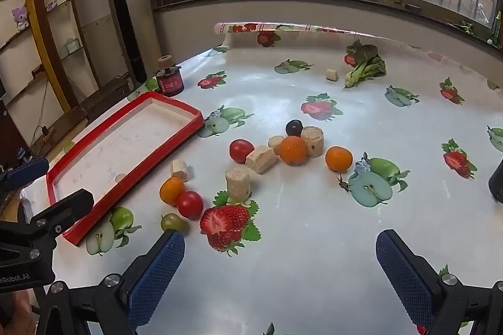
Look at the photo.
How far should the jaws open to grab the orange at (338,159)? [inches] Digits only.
1.4

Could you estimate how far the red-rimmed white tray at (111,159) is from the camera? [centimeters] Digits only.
33.5

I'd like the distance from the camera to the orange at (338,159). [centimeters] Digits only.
28.3

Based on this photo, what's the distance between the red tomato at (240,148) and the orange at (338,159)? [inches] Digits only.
5.0

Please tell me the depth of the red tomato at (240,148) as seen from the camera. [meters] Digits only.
0.303

